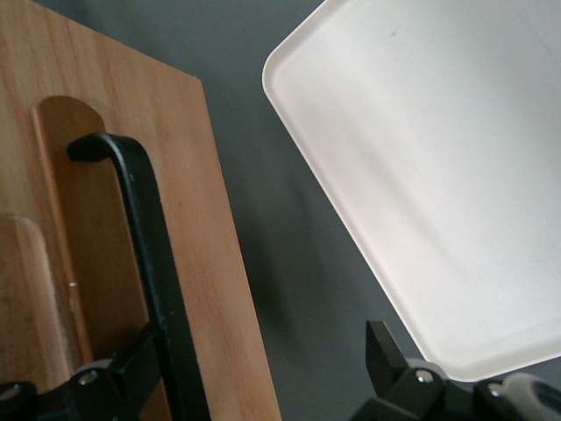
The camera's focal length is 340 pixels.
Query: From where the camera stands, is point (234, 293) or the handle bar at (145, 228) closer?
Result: the handle bar at (145, 228)
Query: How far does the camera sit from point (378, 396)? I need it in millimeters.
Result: 116 millimeters
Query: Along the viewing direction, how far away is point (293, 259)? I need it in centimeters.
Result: 39.0 centimeters
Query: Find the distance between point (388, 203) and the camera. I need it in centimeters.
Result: 34.1 centimeters
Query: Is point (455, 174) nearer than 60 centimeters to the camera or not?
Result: yes
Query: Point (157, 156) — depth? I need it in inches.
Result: 6.9 inches
